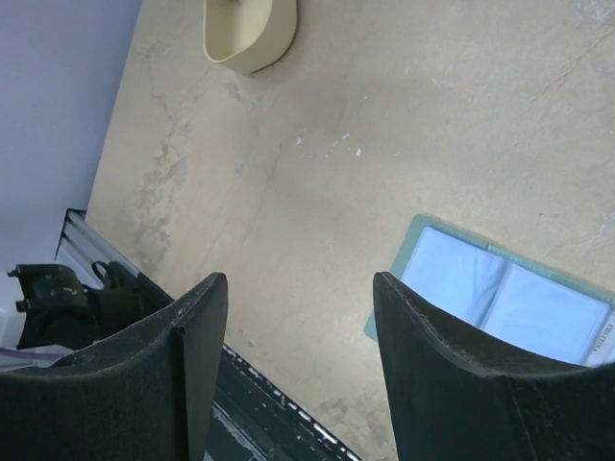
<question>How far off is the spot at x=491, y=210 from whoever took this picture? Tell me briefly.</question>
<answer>Roughly 0.287m.</answer>
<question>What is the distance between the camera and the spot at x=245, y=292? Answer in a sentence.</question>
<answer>It's about 0.430m away.</answer>
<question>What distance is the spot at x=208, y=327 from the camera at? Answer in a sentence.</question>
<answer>Its depth is about 0.116m.</answer>
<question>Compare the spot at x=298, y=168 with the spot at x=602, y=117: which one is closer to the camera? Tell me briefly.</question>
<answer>The spot at x=602, y=117.</answer>
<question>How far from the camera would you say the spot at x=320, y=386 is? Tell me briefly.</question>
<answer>Roughly 0.361m from the viewpoint.</answer>
